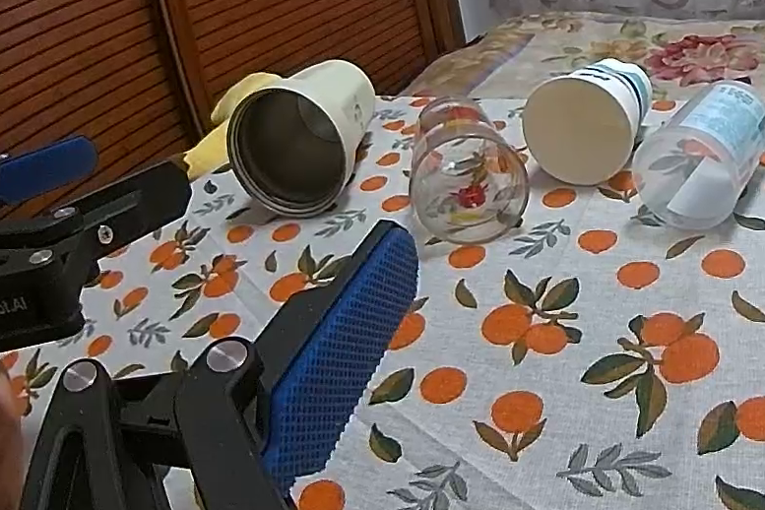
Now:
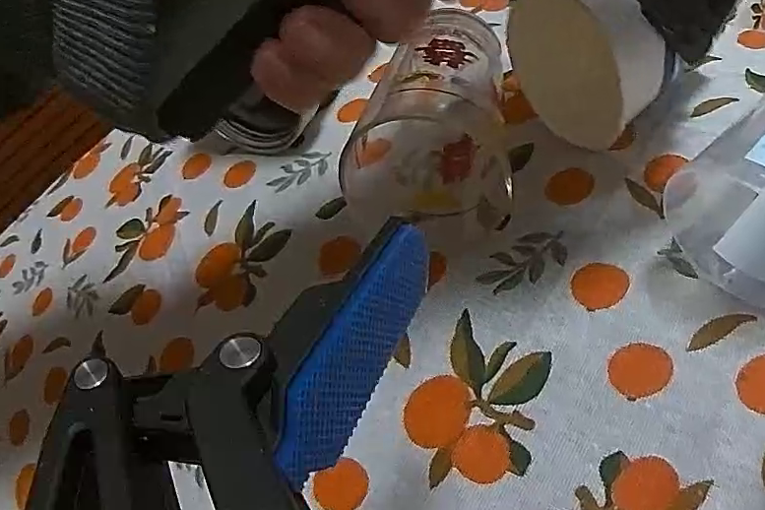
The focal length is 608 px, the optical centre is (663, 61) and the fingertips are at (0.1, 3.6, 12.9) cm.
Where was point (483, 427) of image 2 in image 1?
[543, 323]
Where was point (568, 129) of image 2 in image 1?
[560, 169]
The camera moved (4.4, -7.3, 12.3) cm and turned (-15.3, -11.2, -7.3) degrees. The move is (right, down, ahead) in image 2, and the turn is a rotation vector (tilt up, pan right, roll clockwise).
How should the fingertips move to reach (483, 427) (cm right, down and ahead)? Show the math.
Same point in image 1: (543, 323)
Lens distortion: too large to triangulate
Depth ≈ 16.0 cm
Right of the camera ≈ -5.6 cm
Down from the camera ≈ 11.5 cm
Offset = (right, down, depth) − fingertips = (-5.6, 11.5, 16.0) − (0.1, 3.6, 12.9) = (-5.7, 7.9, 3.1) cm
Between the fingers? no
